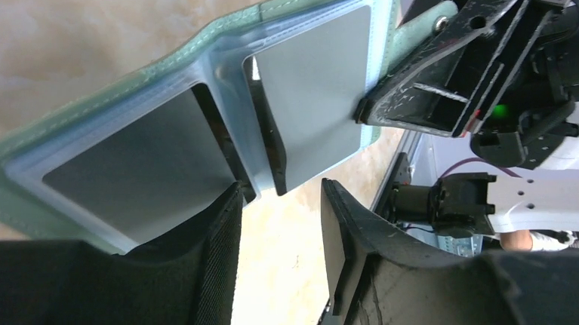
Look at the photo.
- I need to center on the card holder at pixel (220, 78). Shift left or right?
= left
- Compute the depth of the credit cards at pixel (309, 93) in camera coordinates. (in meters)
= 0.130
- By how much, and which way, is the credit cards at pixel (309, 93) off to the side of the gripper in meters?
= right by 0.009
